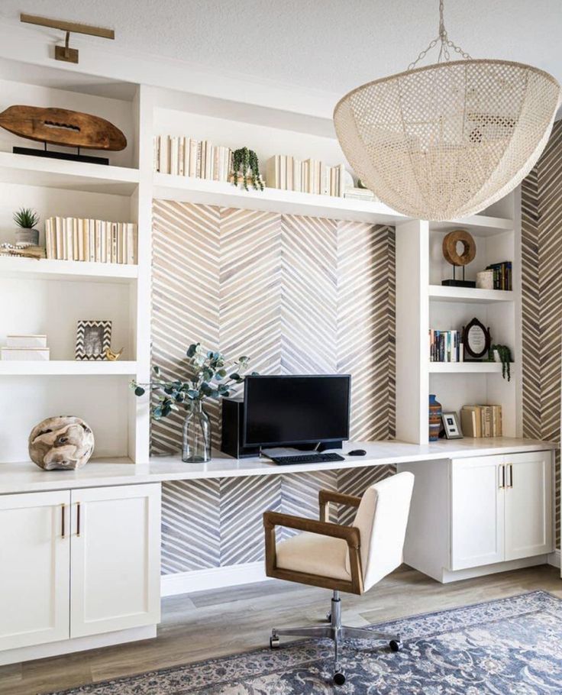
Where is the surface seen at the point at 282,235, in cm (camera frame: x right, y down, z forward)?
(1, -73, 366)

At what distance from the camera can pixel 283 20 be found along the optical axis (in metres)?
2.60

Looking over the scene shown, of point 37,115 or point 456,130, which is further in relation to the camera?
point 37,115

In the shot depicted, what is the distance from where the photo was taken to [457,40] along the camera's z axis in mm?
2771

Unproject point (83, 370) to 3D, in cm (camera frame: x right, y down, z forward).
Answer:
(-100, 11, 283)

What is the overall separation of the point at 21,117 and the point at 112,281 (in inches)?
35.9

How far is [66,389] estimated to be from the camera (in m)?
3.07

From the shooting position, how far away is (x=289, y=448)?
3426 millimetres

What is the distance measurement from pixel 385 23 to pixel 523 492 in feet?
9.49

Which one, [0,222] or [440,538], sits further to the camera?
[440,538]

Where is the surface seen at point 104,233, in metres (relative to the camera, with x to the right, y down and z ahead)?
(-0.92, -0.60, 2.94)

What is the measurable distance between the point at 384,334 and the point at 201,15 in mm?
2284

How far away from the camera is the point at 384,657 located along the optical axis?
8.53 ft

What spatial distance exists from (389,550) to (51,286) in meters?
2.20

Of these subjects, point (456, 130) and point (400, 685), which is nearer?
point (456, 130)

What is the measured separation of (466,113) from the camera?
156cm

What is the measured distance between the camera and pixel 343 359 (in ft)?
12.6

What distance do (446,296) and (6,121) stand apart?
9.24 ft

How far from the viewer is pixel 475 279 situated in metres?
4.30

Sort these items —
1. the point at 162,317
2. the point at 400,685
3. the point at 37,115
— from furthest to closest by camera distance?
the point at 162,317, the point at 37,115, the point at 400,685

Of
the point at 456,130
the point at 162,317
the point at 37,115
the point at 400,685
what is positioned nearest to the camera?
the point at 456,130

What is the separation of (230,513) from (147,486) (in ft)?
3.02

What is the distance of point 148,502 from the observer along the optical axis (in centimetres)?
270
